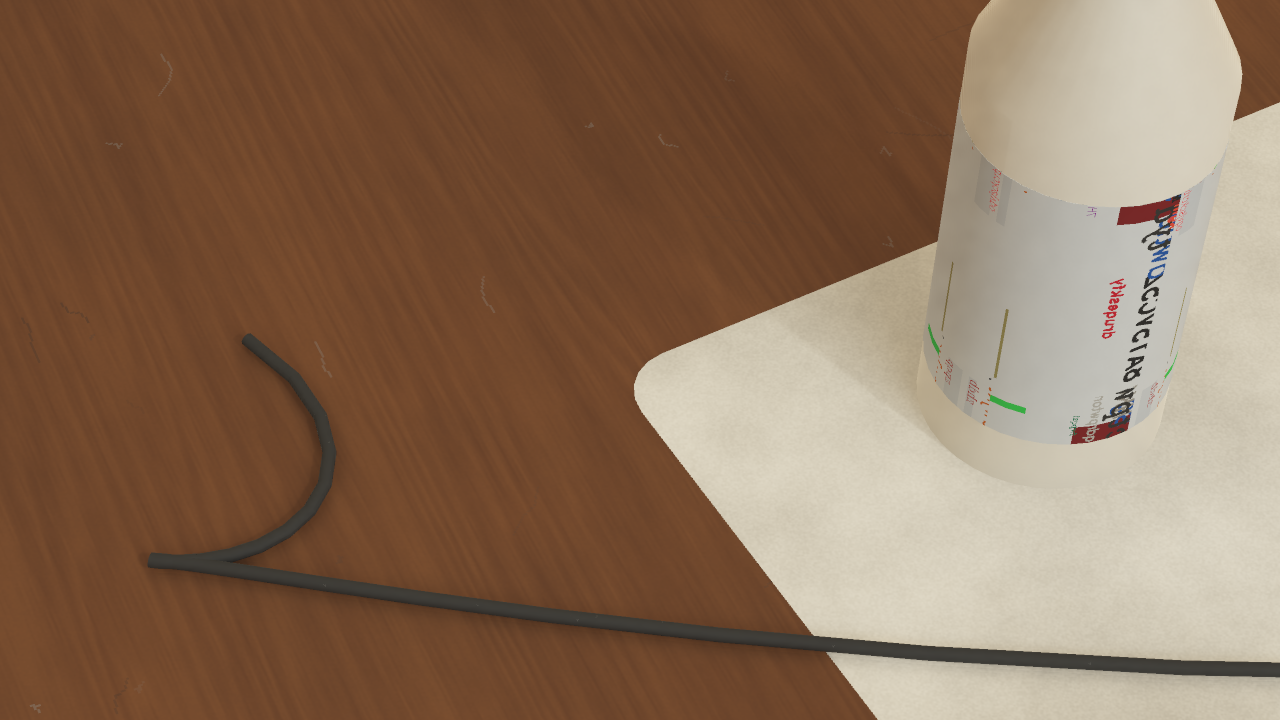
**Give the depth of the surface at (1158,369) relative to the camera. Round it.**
~69 centimeters

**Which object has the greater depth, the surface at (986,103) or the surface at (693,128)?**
the surface at (693,128)

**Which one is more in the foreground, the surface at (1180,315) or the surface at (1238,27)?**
the surface at (1180,315)

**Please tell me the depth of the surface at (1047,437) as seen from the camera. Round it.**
~70 centimeters

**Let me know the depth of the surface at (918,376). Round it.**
~73 centimeters

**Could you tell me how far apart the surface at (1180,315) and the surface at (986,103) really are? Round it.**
~8 centimeters

